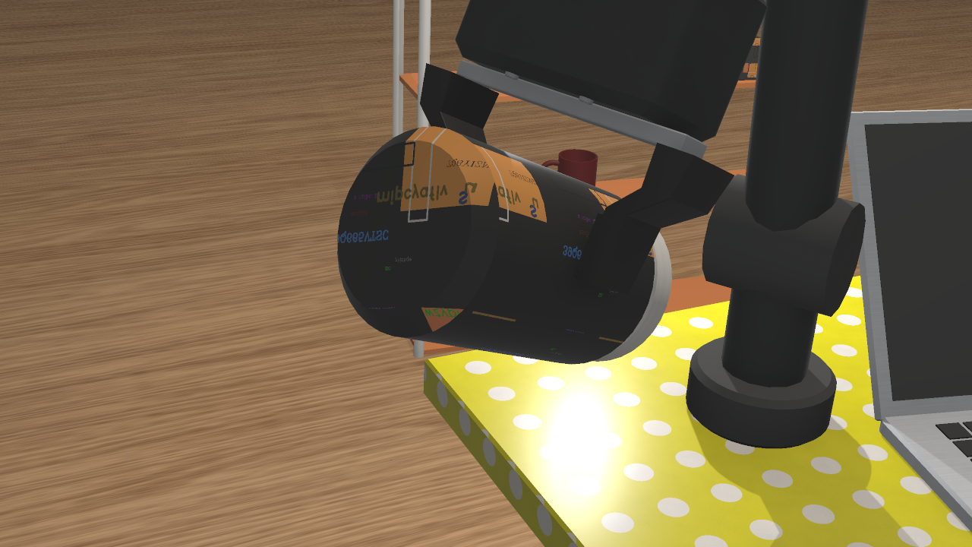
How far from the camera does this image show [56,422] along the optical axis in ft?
5.932

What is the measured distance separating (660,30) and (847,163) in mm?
2888

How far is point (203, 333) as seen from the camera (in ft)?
6.853

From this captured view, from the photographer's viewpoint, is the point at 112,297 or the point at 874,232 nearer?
the point at 874,232

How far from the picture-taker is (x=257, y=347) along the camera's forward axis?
2.051m

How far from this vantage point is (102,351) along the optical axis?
2.016 meters

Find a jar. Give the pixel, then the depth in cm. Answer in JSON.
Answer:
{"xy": [487, 254], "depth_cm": 34.5}

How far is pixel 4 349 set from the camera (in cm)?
201.0

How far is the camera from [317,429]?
71.68 inches

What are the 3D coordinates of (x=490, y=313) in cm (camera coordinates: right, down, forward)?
(0.1, 1.2, 35.9)

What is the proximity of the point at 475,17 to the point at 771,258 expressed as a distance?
1.062ft

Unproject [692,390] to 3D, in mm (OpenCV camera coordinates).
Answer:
(132, 75, 735)

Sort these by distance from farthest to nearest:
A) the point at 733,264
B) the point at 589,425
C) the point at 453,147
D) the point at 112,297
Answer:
the point at 112,297 > the point at 589,425 > the point at 733,264 > the point at 453,147

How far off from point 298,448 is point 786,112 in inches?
50.27

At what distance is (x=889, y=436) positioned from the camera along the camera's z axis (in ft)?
2.361

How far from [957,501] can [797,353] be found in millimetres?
123

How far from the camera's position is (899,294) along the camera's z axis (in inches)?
29.10
